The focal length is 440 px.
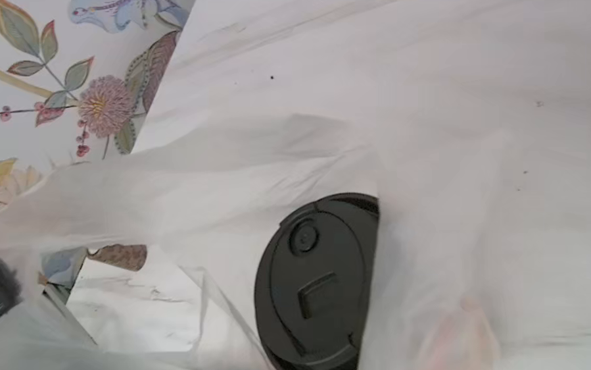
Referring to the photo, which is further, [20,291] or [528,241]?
[528,241]

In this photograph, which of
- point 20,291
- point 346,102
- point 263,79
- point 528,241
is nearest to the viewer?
point 20,291

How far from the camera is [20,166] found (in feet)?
1.99

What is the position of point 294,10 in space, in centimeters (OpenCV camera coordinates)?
(-0.5, -19.0, 55.0)

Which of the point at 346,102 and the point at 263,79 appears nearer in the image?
the point at 346,102

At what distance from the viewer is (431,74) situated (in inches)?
16.91

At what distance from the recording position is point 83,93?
65.1 cm

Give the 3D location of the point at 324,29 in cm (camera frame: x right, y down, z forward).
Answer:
(2.9, -15.8, 51.5)

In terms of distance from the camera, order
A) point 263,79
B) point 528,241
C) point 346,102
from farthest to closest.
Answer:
point 263,79 → point 346,102 → point 528,241

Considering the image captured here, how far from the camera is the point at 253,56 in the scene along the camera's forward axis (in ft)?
1.86

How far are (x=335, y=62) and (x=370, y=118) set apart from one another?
3.19 inches

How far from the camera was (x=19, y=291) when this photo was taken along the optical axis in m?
0.14

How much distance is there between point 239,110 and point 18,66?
30.8 centimetres

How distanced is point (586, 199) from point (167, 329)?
429 mm

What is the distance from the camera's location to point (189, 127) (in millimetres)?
593

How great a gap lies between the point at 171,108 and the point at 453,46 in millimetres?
375

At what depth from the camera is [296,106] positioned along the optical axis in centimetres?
50.4

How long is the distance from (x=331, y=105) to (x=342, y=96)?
0.01 metres

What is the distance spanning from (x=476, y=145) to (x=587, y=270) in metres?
0.12

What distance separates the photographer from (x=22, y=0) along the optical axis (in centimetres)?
56.2

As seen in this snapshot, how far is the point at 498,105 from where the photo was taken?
38.9 cm

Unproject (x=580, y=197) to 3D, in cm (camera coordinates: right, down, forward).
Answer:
(20.3, 1.1, 33.8)
